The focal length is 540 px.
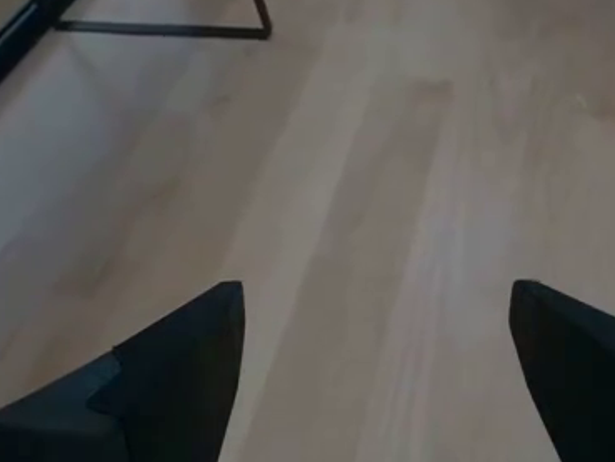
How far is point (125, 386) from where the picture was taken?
6.6cm

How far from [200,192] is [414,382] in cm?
16.5

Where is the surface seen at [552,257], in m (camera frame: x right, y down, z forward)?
(0.114, 0.012, 0.247)

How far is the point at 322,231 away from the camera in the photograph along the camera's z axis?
28.4cm

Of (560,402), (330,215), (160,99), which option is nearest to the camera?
(560,402)

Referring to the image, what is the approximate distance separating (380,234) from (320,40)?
174mm

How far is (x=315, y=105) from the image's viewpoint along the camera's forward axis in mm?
341

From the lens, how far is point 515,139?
0.956 ft

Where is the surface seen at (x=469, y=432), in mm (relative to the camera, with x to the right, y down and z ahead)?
(64, 80, 213)

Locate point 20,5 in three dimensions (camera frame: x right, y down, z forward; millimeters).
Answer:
(-111, -87, 210)

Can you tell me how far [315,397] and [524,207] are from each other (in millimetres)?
137

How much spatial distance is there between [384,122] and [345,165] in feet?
0.127

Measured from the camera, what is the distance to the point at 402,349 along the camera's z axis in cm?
23.8

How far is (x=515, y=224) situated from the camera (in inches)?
10.30

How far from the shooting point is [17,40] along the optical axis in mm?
447

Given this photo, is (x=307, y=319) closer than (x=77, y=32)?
Yes

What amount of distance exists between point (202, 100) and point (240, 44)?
0.061 metres

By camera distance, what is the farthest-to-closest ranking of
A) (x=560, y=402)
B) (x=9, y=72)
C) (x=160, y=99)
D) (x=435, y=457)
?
(x=9, y=72)
(x=160, y=99)
(x=435, y=457)
(x=560, y=402)

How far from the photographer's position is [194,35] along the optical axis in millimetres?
414

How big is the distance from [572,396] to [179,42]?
1.308 feet

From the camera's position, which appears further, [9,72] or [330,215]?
[9,72]

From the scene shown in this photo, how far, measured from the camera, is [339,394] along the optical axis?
234mm

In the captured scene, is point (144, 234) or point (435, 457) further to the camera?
point (144, 234)
